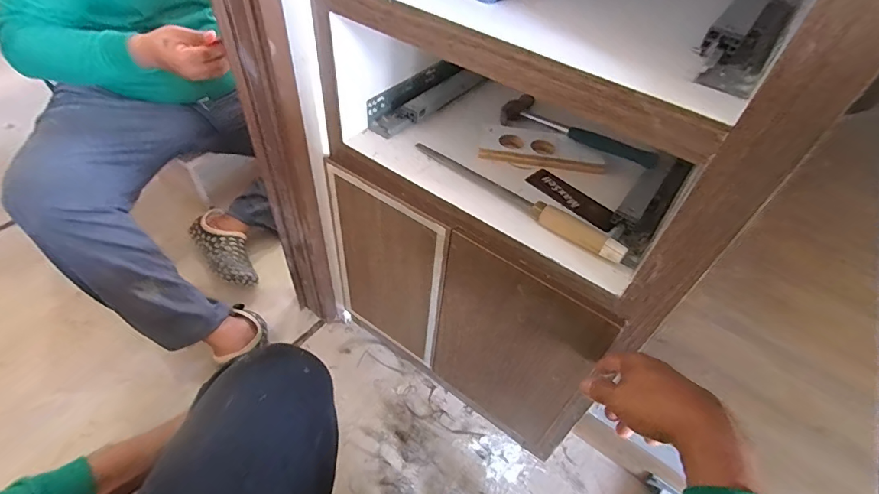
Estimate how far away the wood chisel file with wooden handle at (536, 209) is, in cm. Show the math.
Endpoints: (415, 144), (624, 255)
True span ≈ 30.5 cm
Apparent span = √((624 − 415)² + (255 − 144)²) = 237 px
Focal length ≈ 430 px
Depth = focal length × true span / apparent span = 430 × 30.5 / 237 = 55.3 cm
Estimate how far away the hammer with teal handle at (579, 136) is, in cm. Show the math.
Endpoints: (500, 108), (659, 156)
True span ≈ 24.6 cm
Apparent span = √((659 − 500)² + (156 − 108)²) = 166 px
Depth = focal length × true span / apparent span = 430 × 24.6 / 166 = 63.7 cm
